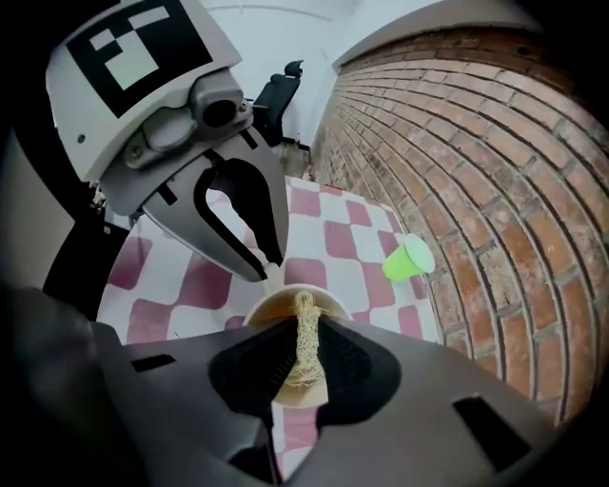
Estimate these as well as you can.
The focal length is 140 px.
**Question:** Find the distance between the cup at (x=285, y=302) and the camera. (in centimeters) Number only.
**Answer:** 12.5

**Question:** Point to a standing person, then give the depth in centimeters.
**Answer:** no standing person visible

